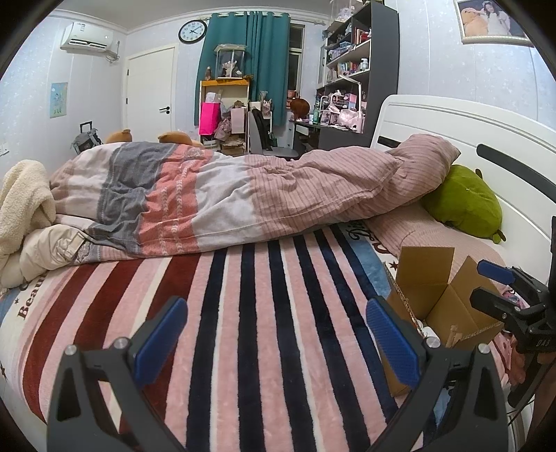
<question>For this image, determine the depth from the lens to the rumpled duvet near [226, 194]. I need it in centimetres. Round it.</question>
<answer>That's 53 centimetres.</answer>
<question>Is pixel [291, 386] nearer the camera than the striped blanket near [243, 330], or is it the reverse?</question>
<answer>Pixel [291, 386] is closer.</answer>
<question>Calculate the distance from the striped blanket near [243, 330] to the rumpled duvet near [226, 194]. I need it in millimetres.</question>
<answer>Around 339 millimetres, point to point.</answer>
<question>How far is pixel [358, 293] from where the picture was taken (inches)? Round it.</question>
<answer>17 inches from the camera.</answer>
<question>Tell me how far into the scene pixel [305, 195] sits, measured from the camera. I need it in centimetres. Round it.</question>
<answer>Roughly 54 centimetres.</answer>
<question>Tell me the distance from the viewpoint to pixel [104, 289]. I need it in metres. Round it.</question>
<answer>About 0.35 metres from the camera.</answer>
